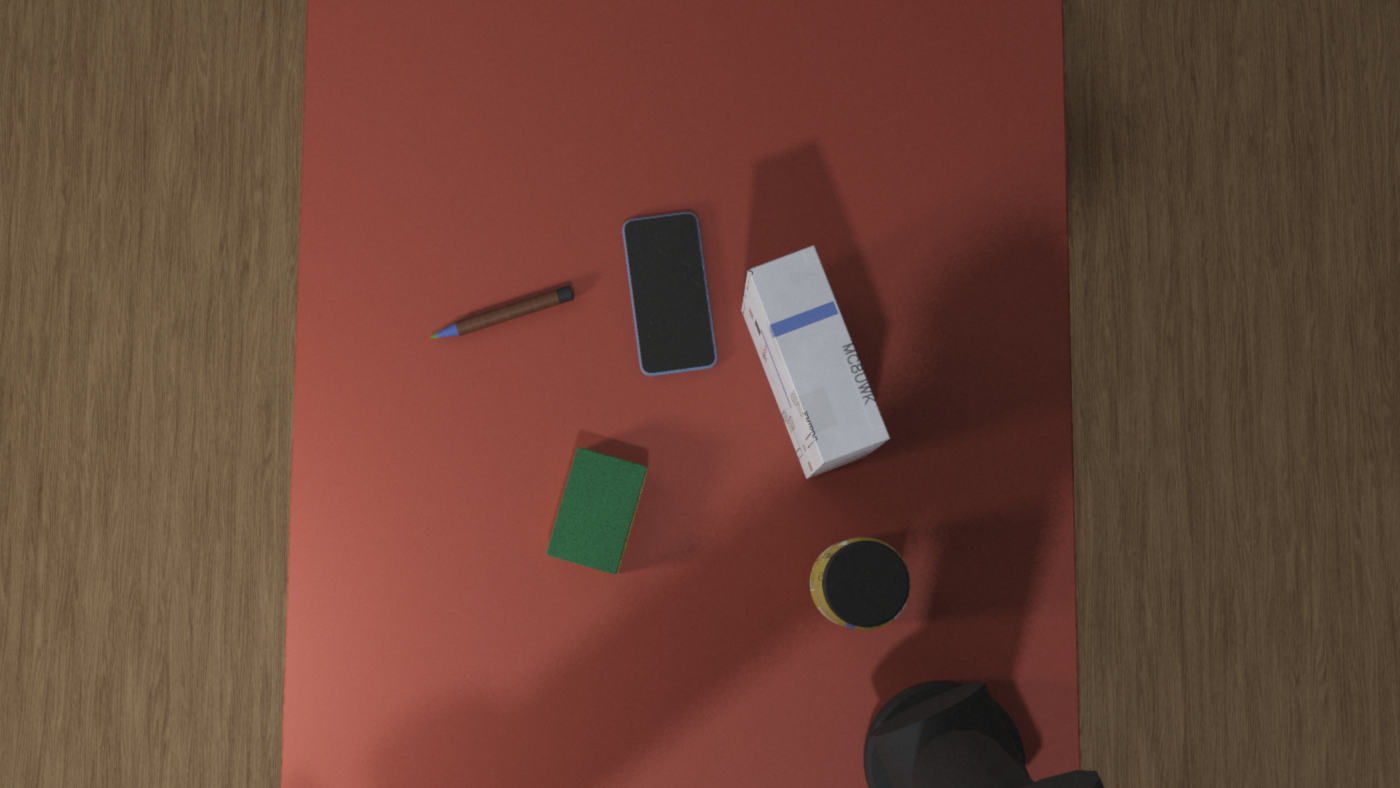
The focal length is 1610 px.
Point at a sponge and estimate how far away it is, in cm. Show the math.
Pixel: (597, 511)
Opposite edges: (581, 564), (612, 457)
Size in the image = √((612 - 581)² + (564 - 457)²) = 111 px
True size ≈ 9.8 cm
Distance from the camera = focal length × true size / size in the image = 1610 × 9.8 / 111 = 142.1 cm
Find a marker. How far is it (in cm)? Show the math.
Pixel: (507, 312)
Opposite edges: (431, 337), (571, 292)
Size in the image = √((571 - 431)² + (337 - 292)²) = 147 px
True size ≈ 13.4 cm
Distance from the camera = focal length × true size / size in the image = 1610 × 13.4 / 147 = 146.8 cm
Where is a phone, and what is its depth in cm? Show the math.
Pixel: (669, 294)
Opposite edges: (659, 215), (679, 372)
Size in the image = √((679 - 659)² + (372 - 215)²) = 158 px
True size ≈ 14.6 cm
Distance from the camera = focal length × true size / size in the image = 1610 × 14.6 / 158 = 148.8 cm
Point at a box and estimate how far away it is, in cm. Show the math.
Pixel: (811, 363)
Opposite edges: (772, 261), (849, 462)
Size in the image = √((849 - 772)² + (462 - 261)²) = 215 px
True size ≈ 17.1 cm
Distance from the camera = focal length × true size / size in the image = 1610 × 17.1 / 215 = 128.1 cm
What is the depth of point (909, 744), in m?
1.297
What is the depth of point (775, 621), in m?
1.445
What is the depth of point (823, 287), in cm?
128.1
